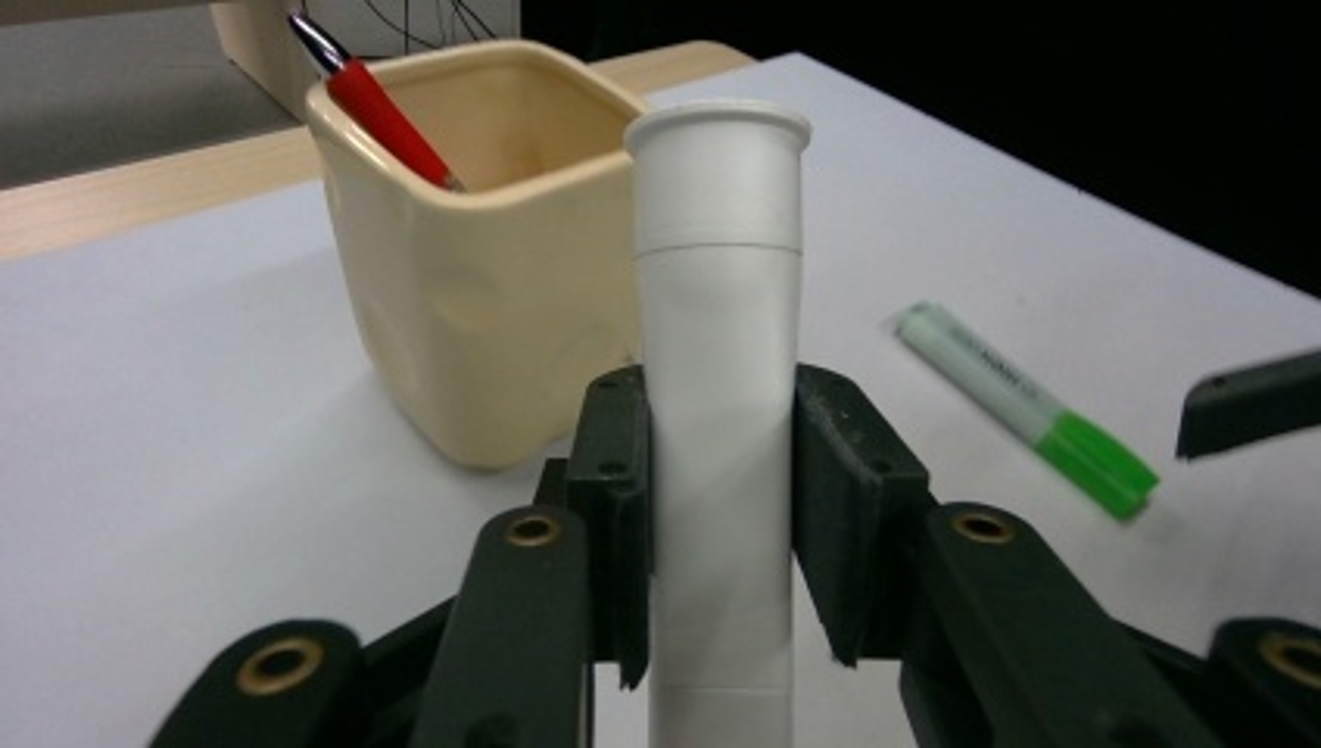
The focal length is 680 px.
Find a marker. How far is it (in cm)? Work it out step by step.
Location: (1070, 444)
Opposite edges: (1010, 426), (1041, 388)
Span in the image = √((1041 - 1010)² + (426 - 388)²) = 49 px
Real span ≈ 2.1 cm
Distance from the camera = focal length × real span / span in the image = 680 × 2.1 / 49 = 29.1 cm
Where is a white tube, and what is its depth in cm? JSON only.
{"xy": [718, 148], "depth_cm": 8.7}
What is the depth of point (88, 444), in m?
0.226
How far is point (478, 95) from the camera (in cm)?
22.3
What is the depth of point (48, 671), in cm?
17.7
